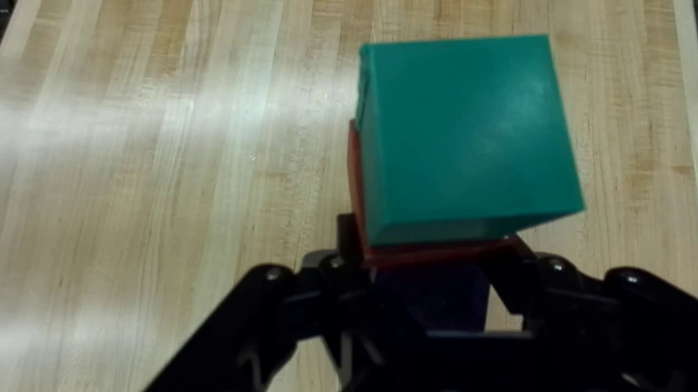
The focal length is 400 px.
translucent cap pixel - Translucent cap not found
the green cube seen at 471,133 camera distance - 3.5 inches
